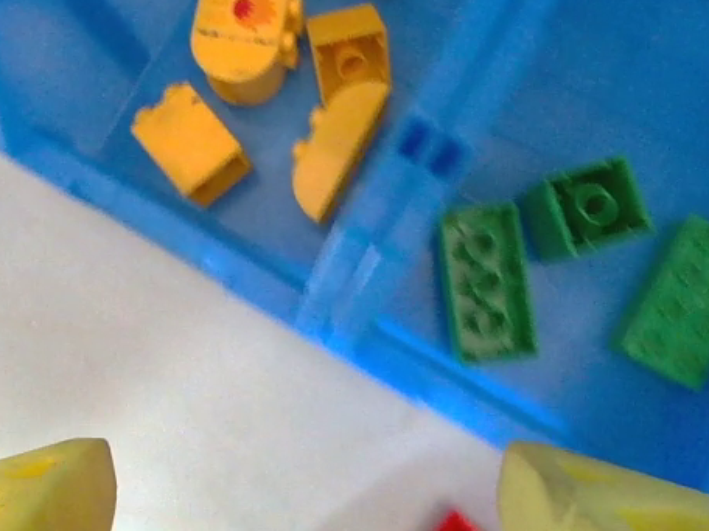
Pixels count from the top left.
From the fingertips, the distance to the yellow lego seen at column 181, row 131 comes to 18.8cm.
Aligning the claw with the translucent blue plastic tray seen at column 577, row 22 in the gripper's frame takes 12.3cm right and 4.1cm up.
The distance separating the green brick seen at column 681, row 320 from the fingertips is 21.3cm.
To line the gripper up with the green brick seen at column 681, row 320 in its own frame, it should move 15.0cm right and 6.2cm down.
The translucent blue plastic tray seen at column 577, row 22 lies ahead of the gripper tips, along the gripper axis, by 22.8cm.
